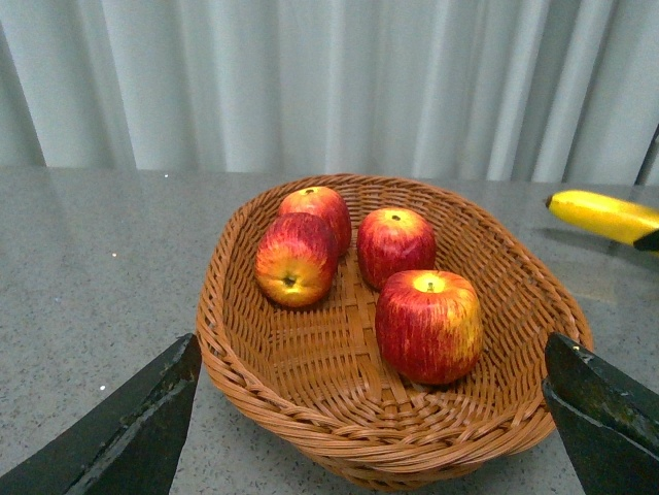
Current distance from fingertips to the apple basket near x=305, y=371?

18.6 centimeters

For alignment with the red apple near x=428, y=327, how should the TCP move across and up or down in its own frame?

Right 4.8 centimeters, down 8.5 centimeters

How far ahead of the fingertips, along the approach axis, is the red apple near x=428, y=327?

10.5 centimeters

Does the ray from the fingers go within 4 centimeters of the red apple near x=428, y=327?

Nope

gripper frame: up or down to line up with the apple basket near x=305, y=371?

Down

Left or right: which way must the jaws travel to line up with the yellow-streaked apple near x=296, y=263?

Left

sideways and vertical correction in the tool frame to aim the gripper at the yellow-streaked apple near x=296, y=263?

Left 3.3 centimeters, down 9.0 centimeters

